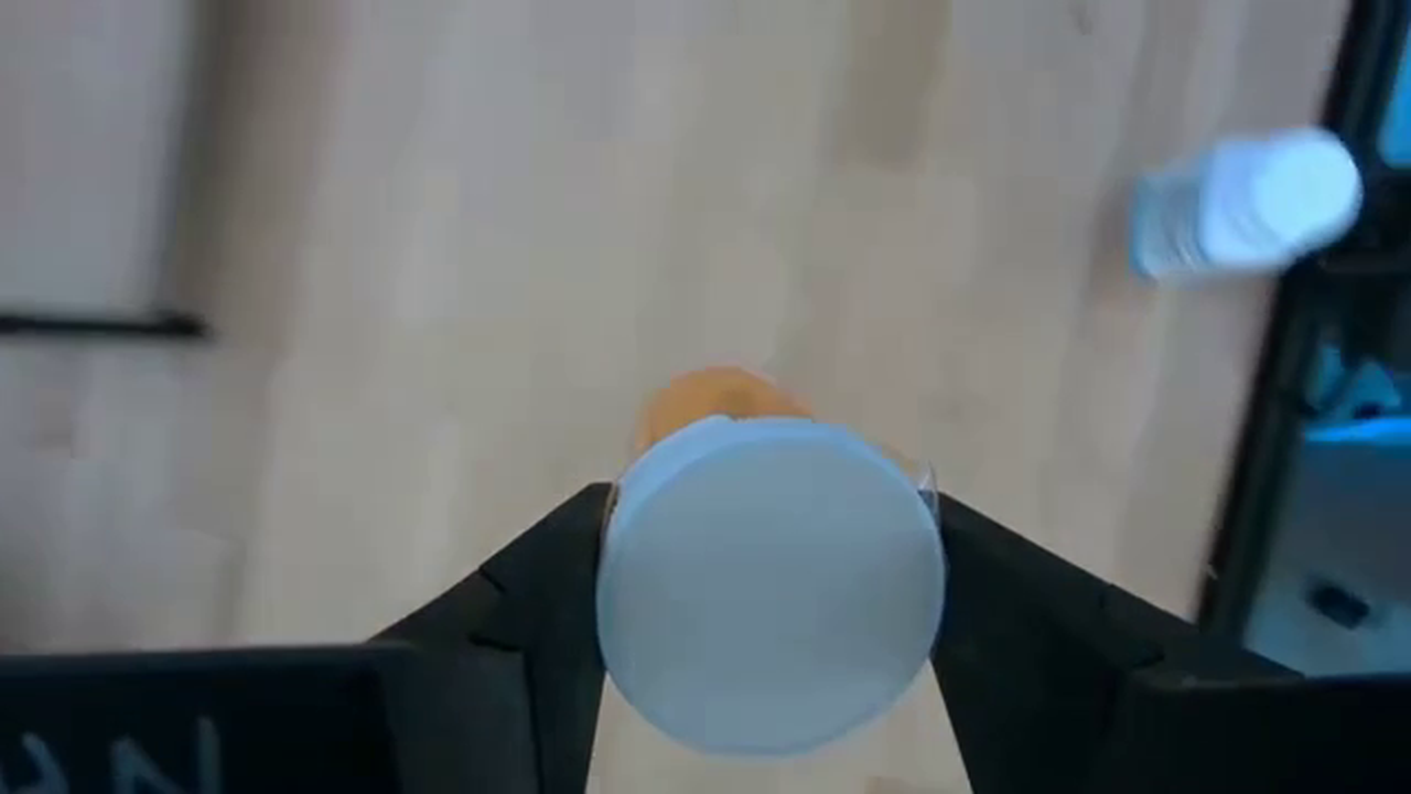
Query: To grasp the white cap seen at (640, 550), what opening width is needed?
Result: 4.2 centimeters
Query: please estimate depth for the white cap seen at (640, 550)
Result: 8.2 centimeters
